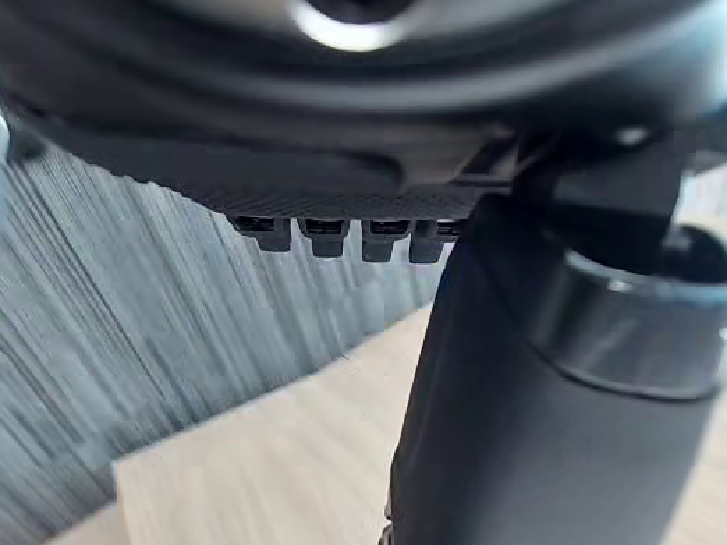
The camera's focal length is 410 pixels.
Q: How far into the scene is the point at 13,335, counting from the camera? Round it.
A: It's about 56 centimeters away.
Q: Camera distance of the point at 247,463? Round it.
A: I'd say 59 centimeters.
Q: Which object lies further away from the lens, the point at 297,390 or the point at 287,114?
A: The point at 297,390 sits farther back.
Q: What is the distance between the camera and the point at 64,162? Round it.
A: Roughly 53 centimeters.
Q: Which object lies further away from the lens, the point at 131,438 or the point at 70,166?
A: That's the point at 131,438.
